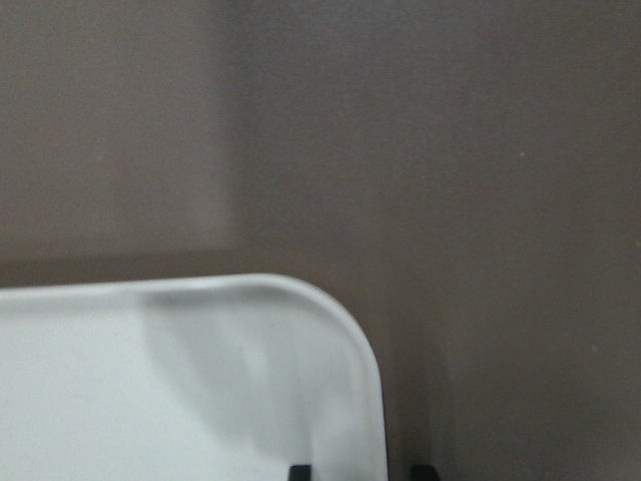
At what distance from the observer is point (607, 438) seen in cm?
13.7

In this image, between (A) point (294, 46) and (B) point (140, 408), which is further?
(B) point (140, 408)

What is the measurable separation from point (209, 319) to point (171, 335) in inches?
0.54

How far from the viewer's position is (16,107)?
145 millimetres

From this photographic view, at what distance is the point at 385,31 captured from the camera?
127 mm

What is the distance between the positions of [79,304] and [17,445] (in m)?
0.056

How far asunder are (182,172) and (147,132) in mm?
16

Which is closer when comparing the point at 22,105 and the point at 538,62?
the point at 538,62

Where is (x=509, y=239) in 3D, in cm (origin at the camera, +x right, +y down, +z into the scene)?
(5.3, 0.0, 13.1)

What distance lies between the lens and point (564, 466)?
140 mm

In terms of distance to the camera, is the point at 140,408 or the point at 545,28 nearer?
the point at 545,28

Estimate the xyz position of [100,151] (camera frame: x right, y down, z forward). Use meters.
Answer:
(-0.068, -0.027, 0.143)

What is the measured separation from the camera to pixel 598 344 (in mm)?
133

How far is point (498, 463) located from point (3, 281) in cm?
17.1

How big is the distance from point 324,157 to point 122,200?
6.5cm

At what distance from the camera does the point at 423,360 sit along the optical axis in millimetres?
140

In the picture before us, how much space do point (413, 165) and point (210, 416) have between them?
0.330 ft

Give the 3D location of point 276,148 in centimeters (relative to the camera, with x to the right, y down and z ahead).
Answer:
(-1.3, -2.6, 13.6)

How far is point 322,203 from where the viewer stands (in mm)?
137

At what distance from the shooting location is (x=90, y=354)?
15.1cm

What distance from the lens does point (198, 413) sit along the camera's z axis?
5.86 inches
